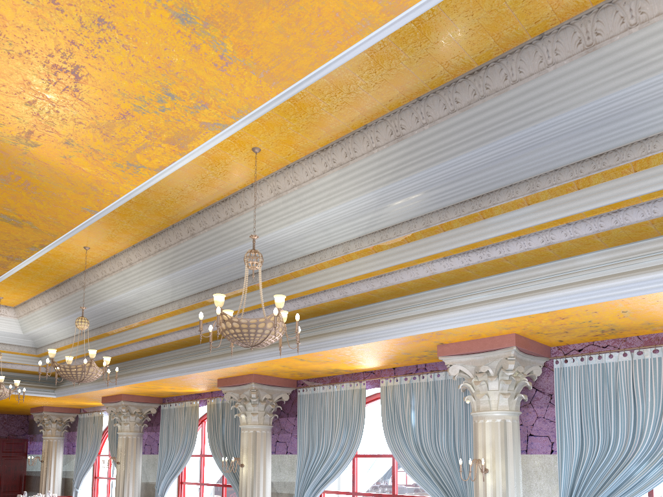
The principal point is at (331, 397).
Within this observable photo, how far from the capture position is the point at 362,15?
1.83 m

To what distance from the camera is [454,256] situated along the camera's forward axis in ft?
18.9

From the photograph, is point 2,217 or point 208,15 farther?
point 2,217

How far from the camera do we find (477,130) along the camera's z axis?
4.71 m

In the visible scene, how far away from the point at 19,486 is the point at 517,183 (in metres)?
19.7

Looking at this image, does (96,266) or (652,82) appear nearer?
(652,82)

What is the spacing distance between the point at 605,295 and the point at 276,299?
9.97 ft

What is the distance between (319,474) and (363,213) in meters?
4.95

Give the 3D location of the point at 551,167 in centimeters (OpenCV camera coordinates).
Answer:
(189, -198, 477)

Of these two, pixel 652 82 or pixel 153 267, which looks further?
pixel 153 267

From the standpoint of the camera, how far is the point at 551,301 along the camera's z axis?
542cm

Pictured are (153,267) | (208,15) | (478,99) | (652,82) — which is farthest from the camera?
(153,267)

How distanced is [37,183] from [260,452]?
7.34m

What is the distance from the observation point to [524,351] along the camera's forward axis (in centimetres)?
677

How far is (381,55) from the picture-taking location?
437 cm

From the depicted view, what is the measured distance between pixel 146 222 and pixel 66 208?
4.50 meters

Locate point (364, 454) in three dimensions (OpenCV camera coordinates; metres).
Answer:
(0.58, 1.01, 9.82)

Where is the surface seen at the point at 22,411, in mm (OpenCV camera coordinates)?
(-10003, 446, 17978)

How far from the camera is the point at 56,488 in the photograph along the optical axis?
16420mm

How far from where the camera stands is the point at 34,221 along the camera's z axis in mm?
3455

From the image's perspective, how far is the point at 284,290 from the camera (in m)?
7.28

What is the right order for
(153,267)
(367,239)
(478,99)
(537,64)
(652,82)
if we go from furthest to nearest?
(153,267) > (367,239) > (478,99) > (537,64) > (652,82)

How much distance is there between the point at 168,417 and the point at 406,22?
36.3 feet
